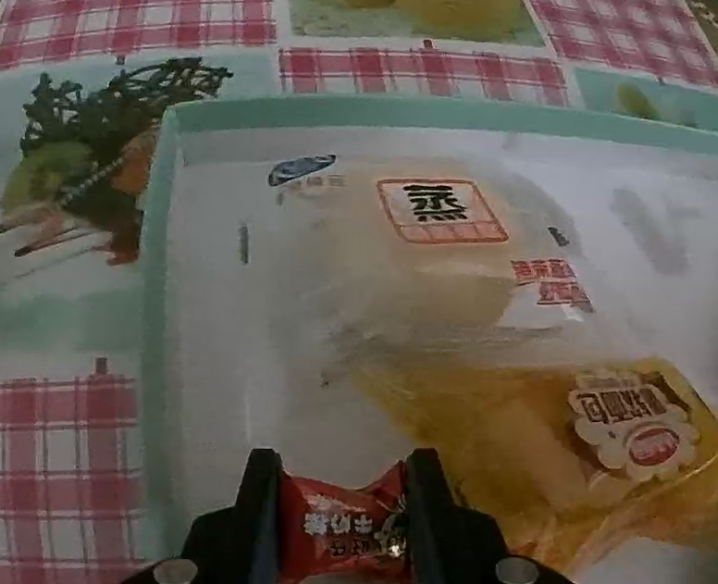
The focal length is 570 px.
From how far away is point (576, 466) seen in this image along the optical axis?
0.374ft

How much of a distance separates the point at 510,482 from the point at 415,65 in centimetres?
16.8

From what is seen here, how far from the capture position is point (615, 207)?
20.6 centimetres

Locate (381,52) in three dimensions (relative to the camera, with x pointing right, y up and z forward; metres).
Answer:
(0.010, 0.097, 0.215)

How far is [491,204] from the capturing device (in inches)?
5.71

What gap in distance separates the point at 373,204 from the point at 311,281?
0.081ft

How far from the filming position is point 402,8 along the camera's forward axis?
227mm

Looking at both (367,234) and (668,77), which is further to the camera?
(668,77)

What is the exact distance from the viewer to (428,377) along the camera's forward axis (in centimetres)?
12.9

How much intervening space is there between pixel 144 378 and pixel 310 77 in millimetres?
131

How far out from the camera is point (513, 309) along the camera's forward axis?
133mm

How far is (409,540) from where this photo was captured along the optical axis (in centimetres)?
10.7

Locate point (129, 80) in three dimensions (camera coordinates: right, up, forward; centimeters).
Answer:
(-8.6, 8.1, 19.2)

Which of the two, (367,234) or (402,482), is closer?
(402,482)

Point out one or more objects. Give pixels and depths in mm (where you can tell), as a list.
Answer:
- white tray [193,242]: 164 mm
- yellow cake packet [573,445]: 117 mm
- clear bun packet [425,260]
- small red candy [341,524]: 108 mm

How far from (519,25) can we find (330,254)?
17.3cm

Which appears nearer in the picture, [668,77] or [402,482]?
[402,482]

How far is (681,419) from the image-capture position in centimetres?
12.9
